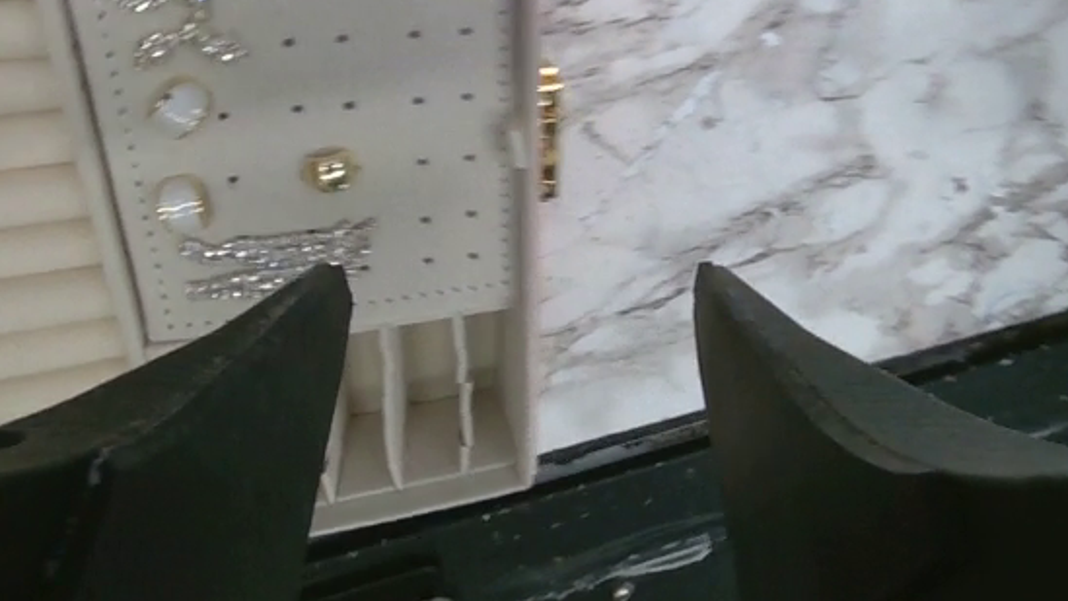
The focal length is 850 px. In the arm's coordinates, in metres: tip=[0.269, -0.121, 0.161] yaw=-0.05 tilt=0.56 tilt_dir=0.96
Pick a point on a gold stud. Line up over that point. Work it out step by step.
Gold stud: at (329, 168)
Going straight down, the gripper lands at: (440, 146)
Offset right in the image: about -0.027 m
Offset up in the image: about -0.002 m
Image right, in the arm's axes = (cos(yaw), sin(yaw)) = (cos(-0.05), sin(-0.05)) = (0.999, -0.050)
Image up, in the arm's axes = (-sin(yaw), cos(yaw)) = (0.050, 0.999)
Move = offset right * image right + offset up * image up = -0.027 * (0.999, -0.050) + (-0.002) * (0.050, 0.999) = (-0.027, -0.001) m
New position = tip + move = (0.269, -0.121) + (-0.027, -0.001) = (0.242, -0.122) m
Distance to move = sqrt((-0.027)^2 + (-0.001)^2) = 0.027 m
Lined up before moving (within 0.02 m)? 0.027 >= 0.02, so no
